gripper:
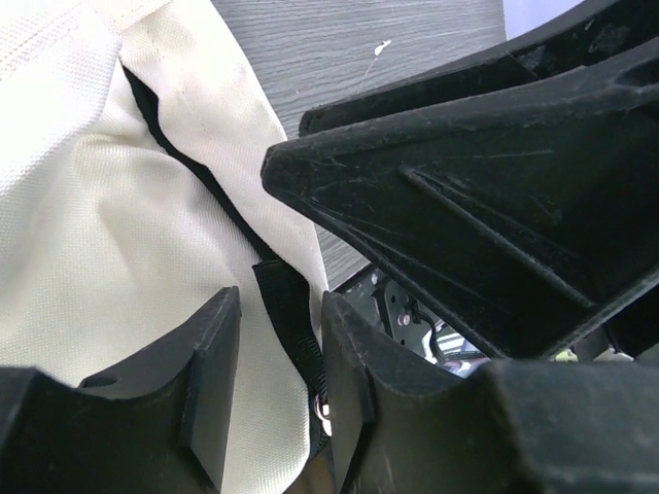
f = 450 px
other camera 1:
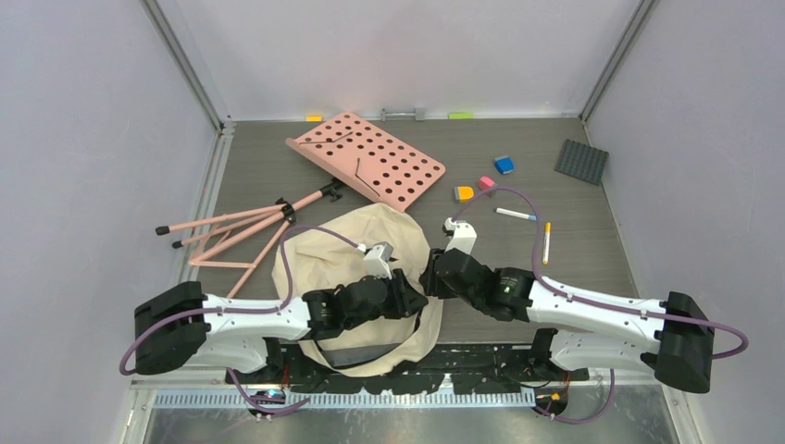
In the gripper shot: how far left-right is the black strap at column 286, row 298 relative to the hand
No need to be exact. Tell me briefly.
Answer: Just about 3 millimeters right.
